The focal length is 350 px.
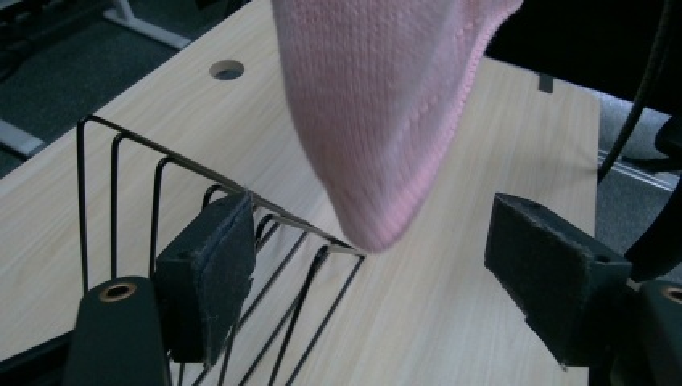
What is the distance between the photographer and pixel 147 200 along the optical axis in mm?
374

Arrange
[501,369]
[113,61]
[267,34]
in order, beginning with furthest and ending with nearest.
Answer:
[113,61] → [267,34] → [501,369]

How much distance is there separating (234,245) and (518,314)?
1.094 feet

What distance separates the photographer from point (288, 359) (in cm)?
29.4

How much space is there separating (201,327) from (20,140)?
1.666 metres

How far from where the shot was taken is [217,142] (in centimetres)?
42.8

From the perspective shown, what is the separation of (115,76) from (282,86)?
4.559ft

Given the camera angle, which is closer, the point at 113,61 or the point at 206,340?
the point at 206,340

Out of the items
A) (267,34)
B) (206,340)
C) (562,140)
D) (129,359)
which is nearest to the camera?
(129,359)

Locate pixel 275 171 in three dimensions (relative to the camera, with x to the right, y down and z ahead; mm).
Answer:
(-76, -26, 408)

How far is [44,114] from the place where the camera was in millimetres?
1346

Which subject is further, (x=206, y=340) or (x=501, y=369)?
(x=501, y=369)

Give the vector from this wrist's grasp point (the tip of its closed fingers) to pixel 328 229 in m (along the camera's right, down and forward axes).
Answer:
(-0.023, 0.030, 0.256)

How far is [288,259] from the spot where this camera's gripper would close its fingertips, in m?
0.246

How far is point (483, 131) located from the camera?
1.555 feet

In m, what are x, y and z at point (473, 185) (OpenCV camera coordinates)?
(0.159, -0.009, 0.419)

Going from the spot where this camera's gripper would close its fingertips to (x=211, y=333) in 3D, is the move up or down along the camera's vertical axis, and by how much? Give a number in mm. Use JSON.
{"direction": "down", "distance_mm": 22}

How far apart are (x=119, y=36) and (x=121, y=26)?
0.269 feet

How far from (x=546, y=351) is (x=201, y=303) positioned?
349 millimetres

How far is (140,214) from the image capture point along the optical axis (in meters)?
0.364

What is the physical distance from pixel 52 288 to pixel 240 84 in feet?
1.058

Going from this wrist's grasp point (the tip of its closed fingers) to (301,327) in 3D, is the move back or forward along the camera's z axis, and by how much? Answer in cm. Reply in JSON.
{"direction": "forward", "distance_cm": 19.7}

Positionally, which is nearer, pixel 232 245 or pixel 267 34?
pixel 232 245

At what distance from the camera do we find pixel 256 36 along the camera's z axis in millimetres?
558

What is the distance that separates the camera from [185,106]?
0.458 m

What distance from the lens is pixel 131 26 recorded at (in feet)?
5.498

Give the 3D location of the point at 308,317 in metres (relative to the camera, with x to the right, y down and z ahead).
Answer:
(-0.030, 0.113, 0.316)
